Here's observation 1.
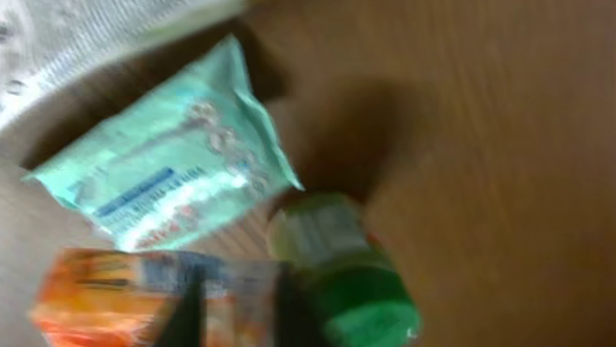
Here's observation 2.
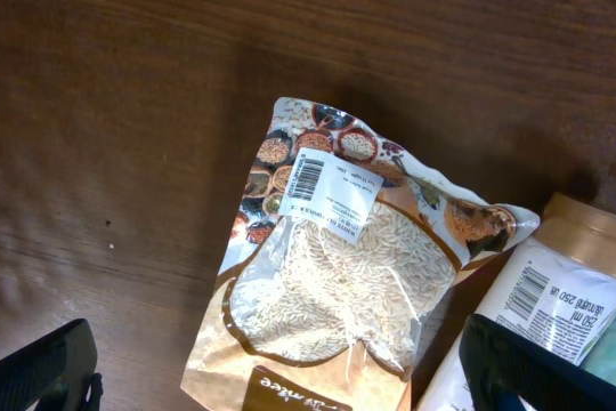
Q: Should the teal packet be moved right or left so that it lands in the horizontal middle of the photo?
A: left
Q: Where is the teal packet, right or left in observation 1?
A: left
